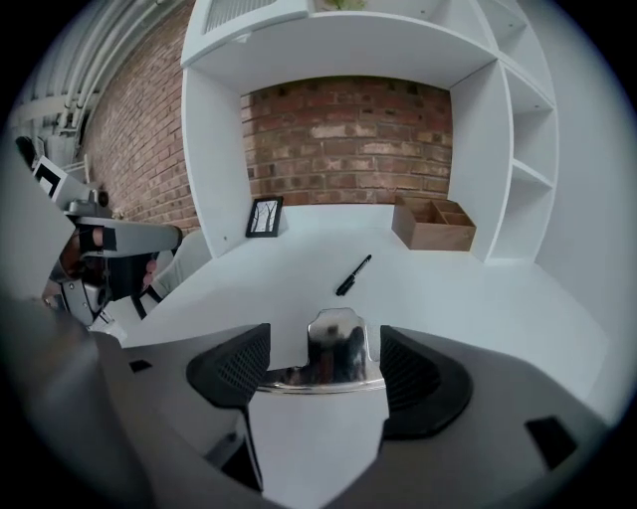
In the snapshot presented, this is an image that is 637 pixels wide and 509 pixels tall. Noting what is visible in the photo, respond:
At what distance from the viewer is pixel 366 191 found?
20.37 inches

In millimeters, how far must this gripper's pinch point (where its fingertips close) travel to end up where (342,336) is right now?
39

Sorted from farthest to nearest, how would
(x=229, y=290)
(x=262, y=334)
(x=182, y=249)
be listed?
(x=182, y=249), (x=229, y=290), (x=262, y=334)

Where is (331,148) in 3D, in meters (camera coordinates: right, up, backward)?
(0.039, 0.367, -0.462)

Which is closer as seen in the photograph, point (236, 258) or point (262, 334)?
point (262, 334)

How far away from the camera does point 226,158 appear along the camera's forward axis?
0.353 m

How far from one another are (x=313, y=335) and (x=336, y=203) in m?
0.505

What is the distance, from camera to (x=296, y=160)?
495 mm

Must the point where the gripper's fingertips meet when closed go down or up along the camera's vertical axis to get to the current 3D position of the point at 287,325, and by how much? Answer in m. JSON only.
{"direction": "down", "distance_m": 0.043}

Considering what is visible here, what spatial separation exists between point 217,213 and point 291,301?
32.0 centimetres

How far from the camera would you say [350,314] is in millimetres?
140

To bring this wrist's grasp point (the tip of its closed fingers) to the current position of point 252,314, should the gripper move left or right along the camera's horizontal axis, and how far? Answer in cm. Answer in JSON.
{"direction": "left", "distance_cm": 9.4}

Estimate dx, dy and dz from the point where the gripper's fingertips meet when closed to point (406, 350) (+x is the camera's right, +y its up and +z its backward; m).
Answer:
(0.044, 0.011, 0.054)

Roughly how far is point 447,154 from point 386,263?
1.722ft

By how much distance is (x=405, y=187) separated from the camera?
487 millimetres

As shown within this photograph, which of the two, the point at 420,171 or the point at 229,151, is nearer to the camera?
the point at 229,151

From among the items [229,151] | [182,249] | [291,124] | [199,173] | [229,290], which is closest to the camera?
[229,290]

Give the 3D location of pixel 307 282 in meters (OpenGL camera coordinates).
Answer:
(-0.025, -0.052, -0.263)

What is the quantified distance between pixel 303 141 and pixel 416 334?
0.603 meters

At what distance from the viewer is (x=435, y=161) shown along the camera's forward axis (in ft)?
1.387

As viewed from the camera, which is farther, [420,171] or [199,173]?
[420,171]

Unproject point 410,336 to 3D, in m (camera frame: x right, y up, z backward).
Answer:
(0.044, -0.040, -0.061)

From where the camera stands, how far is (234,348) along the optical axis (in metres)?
0.054

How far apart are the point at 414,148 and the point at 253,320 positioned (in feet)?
2.208

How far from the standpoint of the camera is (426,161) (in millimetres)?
430

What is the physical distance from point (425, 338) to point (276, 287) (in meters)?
0.235

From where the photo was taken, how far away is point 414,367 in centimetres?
4.5
